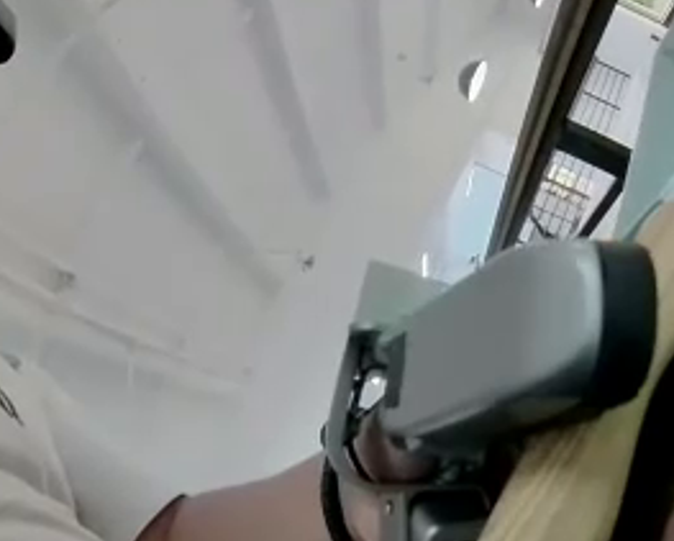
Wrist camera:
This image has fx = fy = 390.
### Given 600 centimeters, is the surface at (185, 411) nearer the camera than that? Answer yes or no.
Yes.

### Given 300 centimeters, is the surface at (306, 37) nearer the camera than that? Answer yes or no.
No.

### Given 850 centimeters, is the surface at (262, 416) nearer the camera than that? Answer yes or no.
Yes.

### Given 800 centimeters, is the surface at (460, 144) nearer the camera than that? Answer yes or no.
Yes.

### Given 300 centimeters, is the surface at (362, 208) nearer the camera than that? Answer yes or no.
No.

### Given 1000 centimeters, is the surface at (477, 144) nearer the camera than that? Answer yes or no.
Yes.

